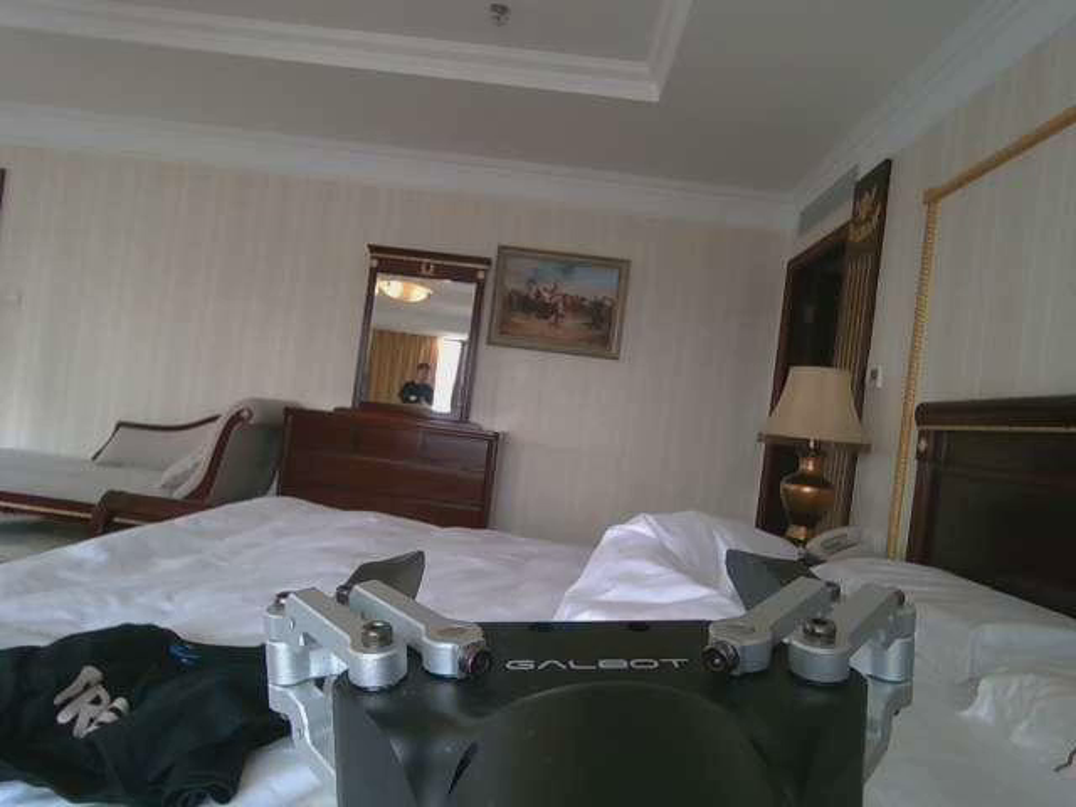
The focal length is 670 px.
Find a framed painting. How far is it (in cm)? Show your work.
Pixel: (559, 301)
Opposite edges: (495, 295), (622, 309)
Span in the image = sqrt((622 - 495)^2 + (309 - 295)^2) = 128 px
Physical span: about 75.1 cm
Depth = focal length * physical span / span in the image = 670 * 75.1 / 128 = 393.1 cm
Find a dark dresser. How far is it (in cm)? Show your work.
Pixel: (394, 463)
Opposite edges: (284, 446), (493, 481)
Span in the image = sqrt((493 - 284)^2 + (481 - 446)^2) = 212 px
Physical span: about 111.2 cm
Depth = focal length * physical span / span in the image = 670 * 111.2 / 212 = 351.4 cm
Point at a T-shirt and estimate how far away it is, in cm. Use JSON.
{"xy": [185, 698], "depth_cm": 62.2}
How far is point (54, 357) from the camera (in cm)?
392.9
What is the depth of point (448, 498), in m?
3.455
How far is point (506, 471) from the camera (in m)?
3.899
